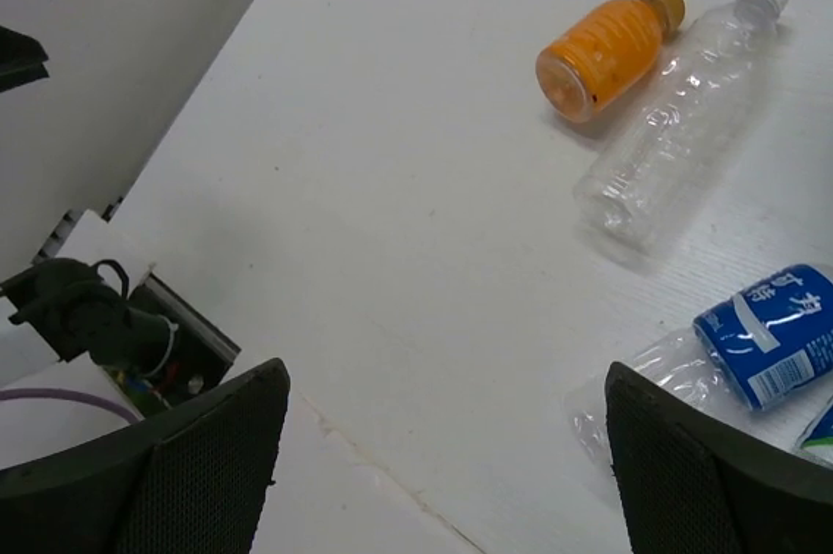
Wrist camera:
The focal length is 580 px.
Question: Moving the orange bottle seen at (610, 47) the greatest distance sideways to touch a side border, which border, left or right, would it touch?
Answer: Left.

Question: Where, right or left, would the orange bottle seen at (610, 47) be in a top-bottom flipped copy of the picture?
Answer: Right.

